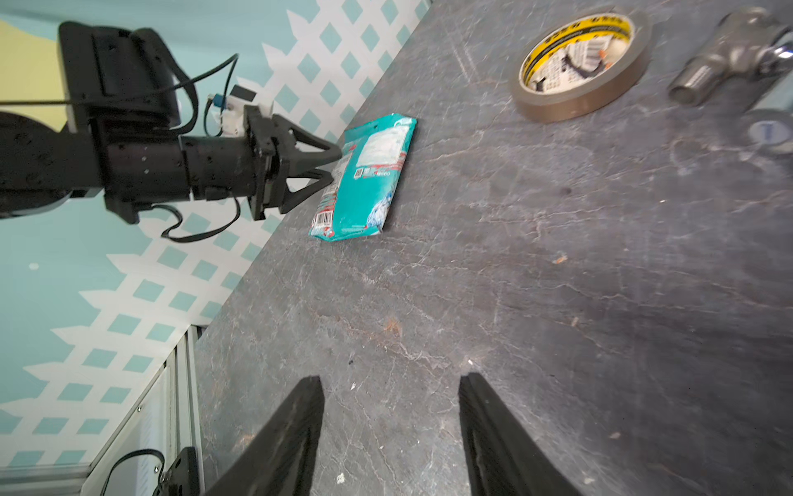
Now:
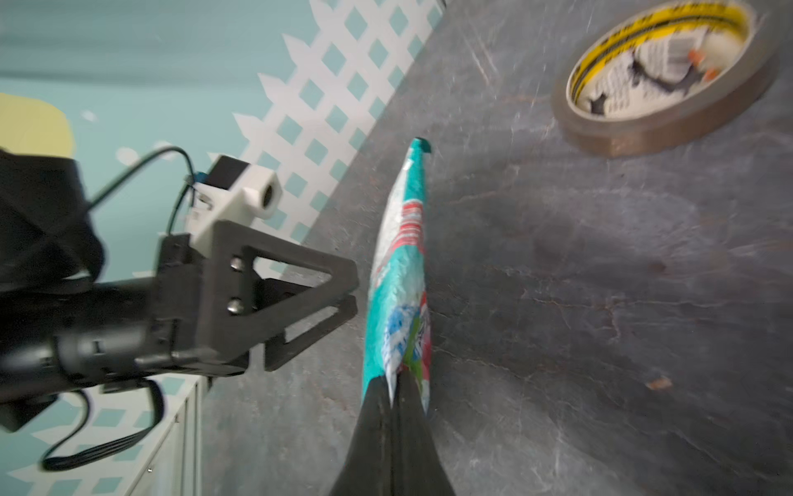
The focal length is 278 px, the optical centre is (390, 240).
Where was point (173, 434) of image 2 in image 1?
[164, 376]
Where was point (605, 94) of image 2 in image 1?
[545, 78]
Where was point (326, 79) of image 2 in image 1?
[323, 55]
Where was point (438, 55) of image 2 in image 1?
[423, 44]
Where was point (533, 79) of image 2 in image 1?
[498, 66]
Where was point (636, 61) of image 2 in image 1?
[566, 55]
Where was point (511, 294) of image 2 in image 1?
[472, 220]
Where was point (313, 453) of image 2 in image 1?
[311, 357]
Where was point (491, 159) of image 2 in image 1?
[463, 127]
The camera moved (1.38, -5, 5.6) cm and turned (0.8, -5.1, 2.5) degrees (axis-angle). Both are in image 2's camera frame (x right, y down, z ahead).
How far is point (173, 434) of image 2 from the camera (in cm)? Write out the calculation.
In image 1: (164, 376)
Lens distortion: small, but non-square pixels can throw off triangulation
Estimated depth ≈ 43.4 cm
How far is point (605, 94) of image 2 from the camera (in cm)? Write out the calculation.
In image 1: (545, 78)
Lens distortion: small, but non-square pixels can throw off triangulation
Estimated depth ≈ 17.9 cm
